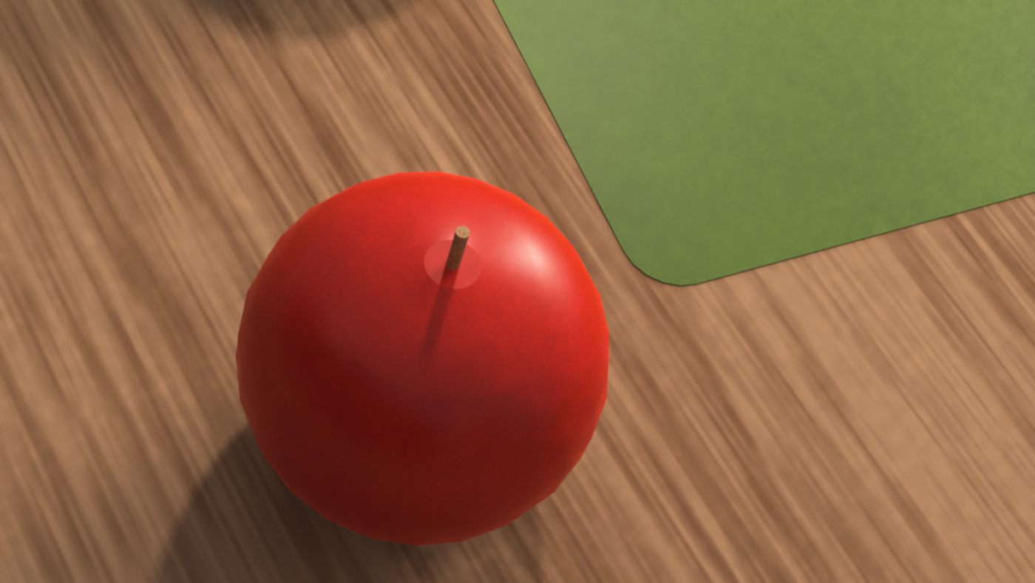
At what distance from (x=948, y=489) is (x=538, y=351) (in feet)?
0.408

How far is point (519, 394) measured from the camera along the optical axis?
27.0 cm

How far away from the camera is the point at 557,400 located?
275 millimetres

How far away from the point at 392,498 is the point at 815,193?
0.160m

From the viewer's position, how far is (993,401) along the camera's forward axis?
363 mm

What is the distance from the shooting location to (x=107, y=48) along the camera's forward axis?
0.366 meters

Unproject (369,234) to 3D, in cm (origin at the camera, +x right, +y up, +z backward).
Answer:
(-2.6, 1.0, -27.5)

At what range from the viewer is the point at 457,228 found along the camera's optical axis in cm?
26.4

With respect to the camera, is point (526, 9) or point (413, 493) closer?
point (413, 493)

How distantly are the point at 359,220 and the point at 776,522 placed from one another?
119 mm

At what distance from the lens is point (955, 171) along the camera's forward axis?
400 mm

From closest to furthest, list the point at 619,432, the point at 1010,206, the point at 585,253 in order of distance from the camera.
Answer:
the point at 619,432
the point at 585,253
the point at 1010,206

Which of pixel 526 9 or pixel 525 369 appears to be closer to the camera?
pixel 525 369

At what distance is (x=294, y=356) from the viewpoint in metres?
0.271

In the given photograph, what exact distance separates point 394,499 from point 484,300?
0.128ft

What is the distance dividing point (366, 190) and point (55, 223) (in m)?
0.088

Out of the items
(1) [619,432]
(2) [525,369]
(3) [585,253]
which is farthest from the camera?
(3) [585,253]

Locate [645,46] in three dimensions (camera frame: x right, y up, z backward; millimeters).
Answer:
(33, 63, -401)

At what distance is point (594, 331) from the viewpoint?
28.5cm

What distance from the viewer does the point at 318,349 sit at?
0.269 meters

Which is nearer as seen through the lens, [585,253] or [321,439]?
[321,439]

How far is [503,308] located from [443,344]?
0.52 inches

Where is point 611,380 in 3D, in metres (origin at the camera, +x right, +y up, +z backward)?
(0.021, -0.020, -0.345)
